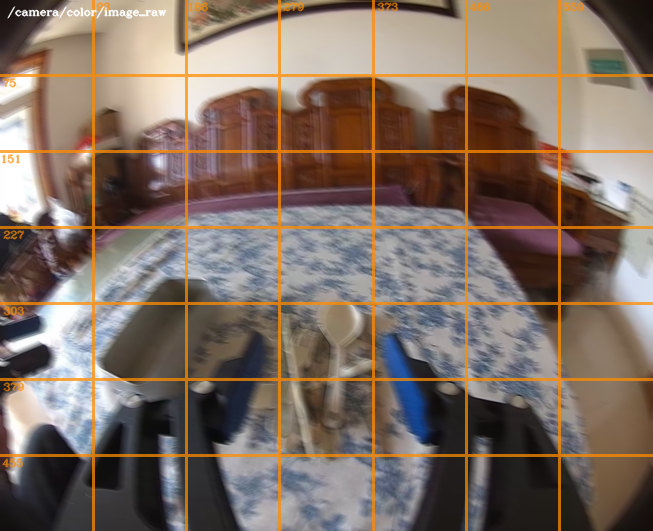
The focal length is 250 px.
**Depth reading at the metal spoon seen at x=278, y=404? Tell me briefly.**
Roughly 25.1 centimeters.

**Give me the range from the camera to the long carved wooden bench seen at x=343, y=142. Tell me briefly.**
Somewhere near 122.6 centimeters.

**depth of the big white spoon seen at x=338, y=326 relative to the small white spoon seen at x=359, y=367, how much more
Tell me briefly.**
Around 6.4 centimeters, I think.

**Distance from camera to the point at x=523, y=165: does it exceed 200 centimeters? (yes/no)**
no

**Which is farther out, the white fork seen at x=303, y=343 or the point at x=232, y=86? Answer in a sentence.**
I'd go with the point at x=232, y=86.

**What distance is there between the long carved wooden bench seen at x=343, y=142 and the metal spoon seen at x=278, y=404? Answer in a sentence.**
It's about 131.1 centimeters.

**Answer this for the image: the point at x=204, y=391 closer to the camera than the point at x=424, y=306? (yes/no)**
yes

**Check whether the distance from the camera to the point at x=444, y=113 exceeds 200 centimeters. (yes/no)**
no

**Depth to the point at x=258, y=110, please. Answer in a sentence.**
The point at x=258, y=110 sits about 121.9 centimeters away.

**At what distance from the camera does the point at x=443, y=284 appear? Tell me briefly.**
40.0 centimeters from the camera.

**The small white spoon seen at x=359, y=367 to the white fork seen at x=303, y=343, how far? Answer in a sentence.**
My estimate is 8.6 centimeters.

